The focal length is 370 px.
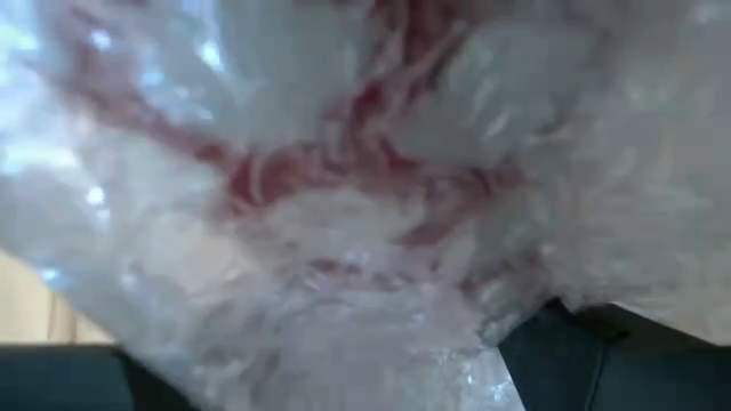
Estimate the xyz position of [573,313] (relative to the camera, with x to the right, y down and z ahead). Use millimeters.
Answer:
(39, 20, 68)

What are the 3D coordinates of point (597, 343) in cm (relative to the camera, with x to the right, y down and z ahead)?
(3.8, 2.2, 6.0)

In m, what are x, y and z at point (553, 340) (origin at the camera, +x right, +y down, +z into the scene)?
(0.036, 0.026, 0.071)

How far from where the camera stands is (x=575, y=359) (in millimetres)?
65

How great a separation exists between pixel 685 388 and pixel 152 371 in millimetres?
62

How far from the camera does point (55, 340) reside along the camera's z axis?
0.417 ft

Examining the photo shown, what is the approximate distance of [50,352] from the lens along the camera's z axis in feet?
0.109

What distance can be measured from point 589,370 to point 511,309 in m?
0.026

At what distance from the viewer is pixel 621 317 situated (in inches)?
2.65

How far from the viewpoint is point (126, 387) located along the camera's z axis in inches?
1.33

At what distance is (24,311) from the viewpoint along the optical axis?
0.131m

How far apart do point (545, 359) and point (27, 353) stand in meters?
0.080

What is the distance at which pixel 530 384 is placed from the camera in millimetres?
79

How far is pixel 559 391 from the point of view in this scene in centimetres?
7.0

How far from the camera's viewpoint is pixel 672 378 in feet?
0.157
